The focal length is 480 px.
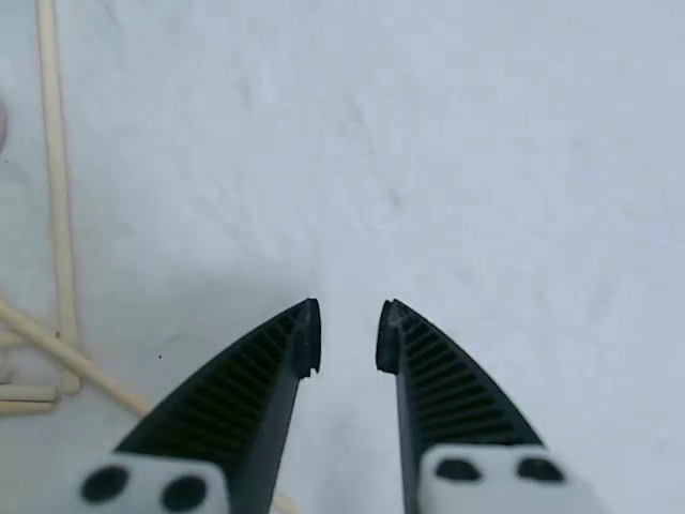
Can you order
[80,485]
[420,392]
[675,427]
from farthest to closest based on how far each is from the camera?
[675,427]
[420,392]
[80,485]

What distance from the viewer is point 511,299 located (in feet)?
0.56

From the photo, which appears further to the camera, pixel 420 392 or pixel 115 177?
pixel 115 177

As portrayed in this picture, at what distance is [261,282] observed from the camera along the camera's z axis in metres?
0.18

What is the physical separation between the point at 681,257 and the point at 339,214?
0.12 meters

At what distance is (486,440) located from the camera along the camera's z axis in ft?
0.28

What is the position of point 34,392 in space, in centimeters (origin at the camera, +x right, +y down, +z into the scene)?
(-11.1, 5.2, 17.9)

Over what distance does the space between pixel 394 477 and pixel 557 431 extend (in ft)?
0.19

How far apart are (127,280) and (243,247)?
0.04 metres

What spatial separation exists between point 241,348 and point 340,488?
0.304 ft

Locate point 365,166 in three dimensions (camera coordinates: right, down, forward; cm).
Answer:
(1.0, -3.0, 17.5)

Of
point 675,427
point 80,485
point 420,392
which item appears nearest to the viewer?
point 80,485

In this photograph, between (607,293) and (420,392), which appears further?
(607,293)

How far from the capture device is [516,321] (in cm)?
17.1

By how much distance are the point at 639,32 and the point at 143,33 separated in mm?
177

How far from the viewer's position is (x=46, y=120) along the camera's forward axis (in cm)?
18.0

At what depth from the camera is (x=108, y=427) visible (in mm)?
178

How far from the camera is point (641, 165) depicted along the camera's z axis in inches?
6.68

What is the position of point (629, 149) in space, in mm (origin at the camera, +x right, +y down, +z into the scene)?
(102, -35, 170)

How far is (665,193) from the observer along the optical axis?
0.555 ft

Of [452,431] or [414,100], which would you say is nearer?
[452,431]

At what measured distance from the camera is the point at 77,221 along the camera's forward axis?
18.0cm

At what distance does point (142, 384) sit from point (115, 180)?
7.5 cm
